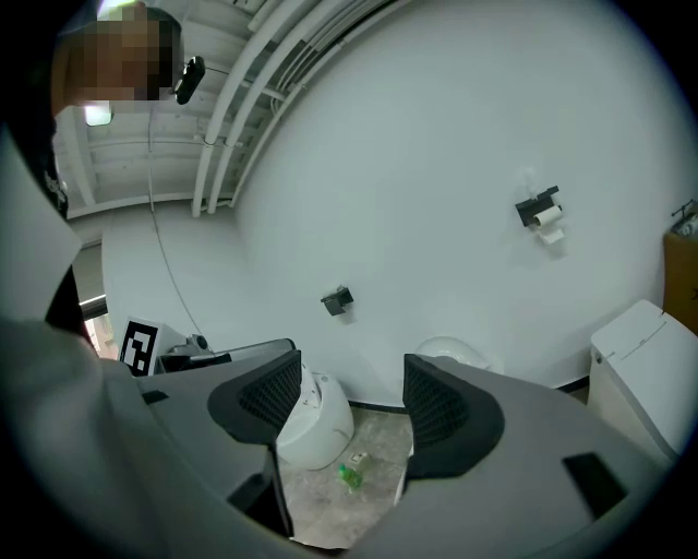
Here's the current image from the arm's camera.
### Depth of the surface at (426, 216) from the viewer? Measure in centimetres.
67.9 centimetres

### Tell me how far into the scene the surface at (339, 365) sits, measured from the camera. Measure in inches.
50.3 inches

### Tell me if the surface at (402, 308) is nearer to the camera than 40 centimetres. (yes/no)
No

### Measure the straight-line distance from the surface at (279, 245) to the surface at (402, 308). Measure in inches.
43.1 inches

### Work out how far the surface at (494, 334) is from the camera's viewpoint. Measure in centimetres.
61.0 centimetres

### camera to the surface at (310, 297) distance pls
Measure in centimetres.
126.3 centimetres

